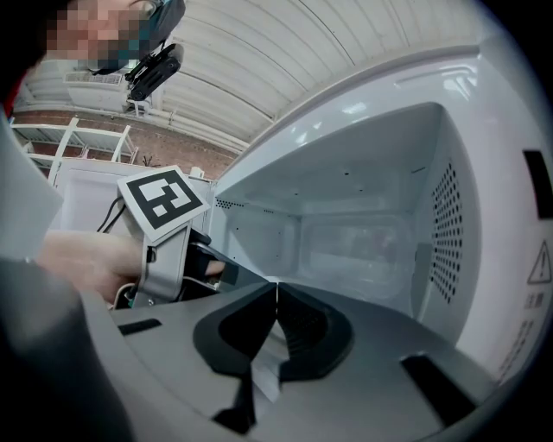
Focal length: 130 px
Question: For this image, determine the depth of point (231, 210).
[A] 235 mm
[B] 147 mm
Answer: A

Question: How far does point (284, 113) lie from the point of view of this shot?
[A] 2815 mm
[B] 1527 mm
Answer: B

Question: How far does point (282, 236) lie from the point of view of this shot?
[A] 327 mm
[B] 154 mm
[C] 73 mm
[D] 691 mm
Answer: A

Question: Depth of point (193, 156) from the viewer?
[A] 1907 mm
[B] 360 mm
[C] 628 mm
[D] 1094 mm
Answer: A

